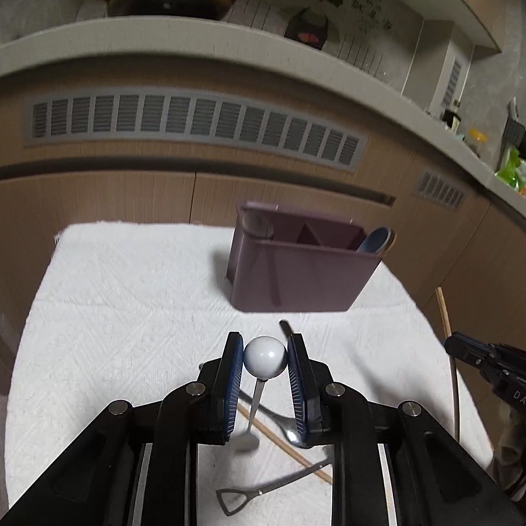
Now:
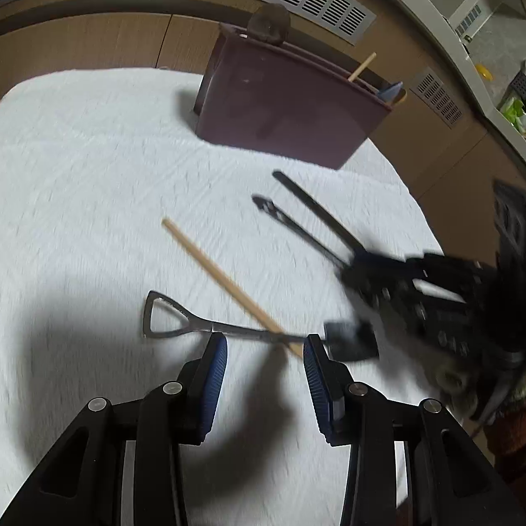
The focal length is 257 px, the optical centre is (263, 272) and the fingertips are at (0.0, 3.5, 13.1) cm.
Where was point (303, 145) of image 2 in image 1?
[314, 302]
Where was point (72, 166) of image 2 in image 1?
[142, 338]
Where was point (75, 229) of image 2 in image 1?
[155, 390]
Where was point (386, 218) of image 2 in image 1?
[390, 346]
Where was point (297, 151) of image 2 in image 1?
[310, 307]
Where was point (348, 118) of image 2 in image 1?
[348, 275]
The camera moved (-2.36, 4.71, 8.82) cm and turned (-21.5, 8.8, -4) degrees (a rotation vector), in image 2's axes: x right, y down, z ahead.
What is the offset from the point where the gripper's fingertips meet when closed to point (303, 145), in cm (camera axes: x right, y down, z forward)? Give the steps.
Match in image 1: (314, 302)
Lens distortion: too large to triangulate
Depth by eye ~ 23.4 cm
Right of the camera ~ 4.0 cm
Down from the camera ~ -12.8 cm
Offset = (right, down, depth) - fingertips = (4.0, -12.8, 23.4) - (0.0, 3.5, 13.1) = (4.0, -16.3, 10.3) cm
Between the fingers? no
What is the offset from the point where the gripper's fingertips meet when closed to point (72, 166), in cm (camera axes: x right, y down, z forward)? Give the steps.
Match in image 1: (142, 338)
Lens distortion: too large to triangulate
Depth by eye ~ 13.6 cm
Right of the camera ~ -13.9 cm
Down from the camera ~ -7.7 cm
Offset = (right, down, depth) - fingertips = (-13.9, -7.7, 13.6) - (0.0, 3.5, 13.1) = (-13.9, -11.2, 0.5) cm
Between the fingers? no
